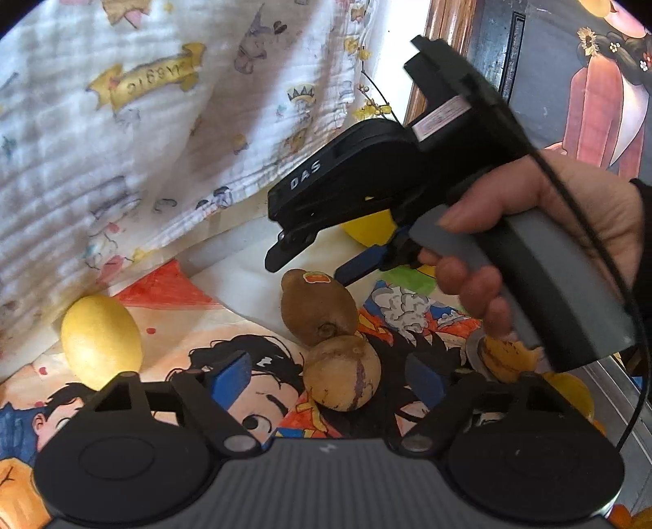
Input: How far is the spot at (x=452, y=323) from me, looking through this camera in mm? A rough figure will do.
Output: 278
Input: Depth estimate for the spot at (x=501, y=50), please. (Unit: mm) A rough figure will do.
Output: 448
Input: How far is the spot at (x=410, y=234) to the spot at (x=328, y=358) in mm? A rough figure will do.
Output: 87
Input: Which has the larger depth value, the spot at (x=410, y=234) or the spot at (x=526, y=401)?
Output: spot at (x=410, y=234)
